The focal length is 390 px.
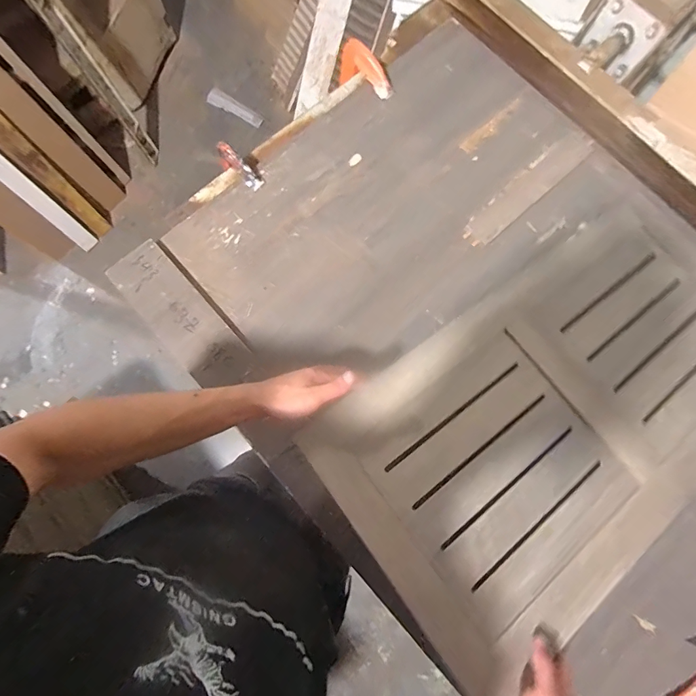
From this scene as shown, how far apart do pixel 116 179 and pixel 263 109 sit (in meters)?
0.794

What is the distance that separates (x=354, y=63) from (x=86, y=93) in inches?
52.98

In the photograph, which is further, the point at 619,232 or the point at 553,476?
the point at 619,232

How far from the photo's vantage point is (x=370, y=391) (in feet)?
1.767

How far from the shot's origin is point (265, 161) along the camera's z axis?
2.383 feet

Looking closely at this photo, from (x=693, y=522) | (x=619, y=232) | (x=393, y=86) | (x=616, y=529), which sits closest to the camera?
(x=616, y=529)

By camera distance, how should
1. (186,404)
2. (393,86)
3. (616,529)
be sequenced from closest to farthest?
(186,404), (616,529), (393,86)

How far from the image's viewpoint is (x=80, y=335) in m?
1.444

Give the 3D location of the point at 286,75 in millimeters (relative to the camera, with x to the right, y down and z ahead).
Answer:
(-257, -1131, 1626)

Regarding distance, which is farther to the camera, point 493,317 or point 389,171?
point 389,171

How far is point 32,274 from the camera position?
4.805ft

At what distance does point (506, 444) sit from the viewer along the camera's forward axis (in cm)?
54.9

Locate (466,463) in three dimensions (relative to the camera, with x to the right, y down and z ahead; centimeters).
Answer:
(16.2, 15.8, 53.7)

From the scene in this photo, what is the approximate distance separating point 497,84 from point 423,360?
0.604 m

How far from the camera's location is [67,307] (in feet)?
4.901

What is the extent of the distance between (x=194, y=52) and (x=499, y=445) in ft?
6.618

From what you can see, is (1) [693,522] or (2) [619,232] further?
(2) [619,232]

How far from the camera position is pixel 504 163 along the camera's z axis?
0.739 m

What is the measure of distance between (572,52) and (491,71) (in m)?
0.165

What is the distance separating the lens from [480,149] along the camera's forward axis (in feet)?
2.456

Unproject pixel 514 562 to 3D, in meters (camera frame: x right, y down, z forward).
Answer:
(0.212, 0.273, 0.498)

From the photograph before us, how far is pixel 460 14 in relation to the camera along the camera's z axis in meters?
0.803

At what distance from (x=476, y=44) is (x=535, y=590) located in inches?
37.28
